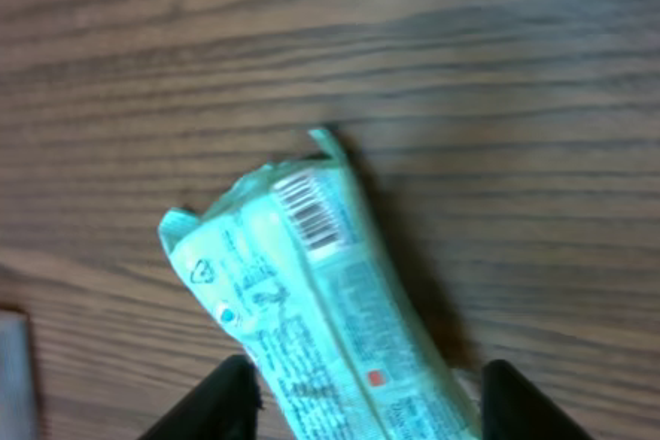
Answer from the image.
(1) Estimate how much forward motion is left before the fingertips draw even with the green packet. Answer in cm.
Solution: roughly 3.5 centimetres
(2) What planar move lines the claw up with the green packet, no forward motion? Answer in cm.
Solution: left 0.0 centimetres; down 4.5 centimetres
